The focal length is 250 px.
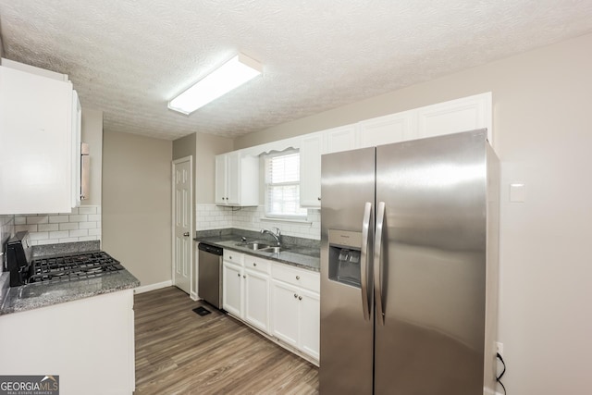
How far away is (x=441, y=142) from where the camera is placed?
1.33 m

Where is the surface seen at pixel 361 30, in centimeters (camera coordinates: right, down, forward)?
(39, -100, 150)

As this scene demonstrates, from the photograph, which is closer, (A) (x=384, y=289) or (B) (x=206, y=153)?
(A) (x=384, y=289)

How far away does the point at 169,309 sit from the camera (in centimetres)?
343

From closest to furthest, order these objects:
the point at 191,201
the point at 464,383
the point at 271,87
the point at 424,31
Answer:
the point at 464,383, the point at 424,31, the point at 271,87, the point at 191,201

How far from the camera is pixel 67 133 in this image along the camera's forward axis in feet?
5.29

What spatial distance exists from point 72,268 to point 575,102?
3.78m

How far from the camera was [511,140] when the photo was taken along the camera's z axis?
1790 millimetres

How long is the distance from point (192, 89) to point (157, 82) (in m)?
0.30

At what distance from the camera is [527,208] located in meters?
1.73

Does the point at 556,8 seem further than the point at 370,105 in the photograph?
No

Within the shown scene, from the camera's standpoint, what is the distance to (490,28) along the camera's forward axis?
1481 mm

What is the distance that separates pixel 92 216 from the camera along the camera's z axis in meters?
2.81

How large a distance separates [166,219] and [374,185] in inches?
154

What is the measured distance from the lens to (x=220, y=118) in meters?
3.16

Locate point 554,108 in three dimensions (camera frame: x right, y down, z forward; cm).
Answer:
(169, -58, 165)

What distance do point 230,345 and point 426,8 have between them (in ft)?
10.3

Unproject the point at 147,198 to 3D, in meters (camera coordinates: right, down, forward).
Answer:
(-2.43, 0.02, 4.12)

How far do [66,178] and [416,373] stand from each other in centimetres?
241

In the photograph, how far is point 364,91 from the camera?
2.38m

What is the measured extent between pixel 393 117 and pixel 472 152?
3.39 ft

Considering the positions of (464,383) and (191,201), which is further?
(191,201)

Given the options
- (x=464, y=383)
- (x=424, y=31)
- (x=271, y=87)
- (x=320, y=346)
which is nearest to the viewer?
(x=464, y=383)
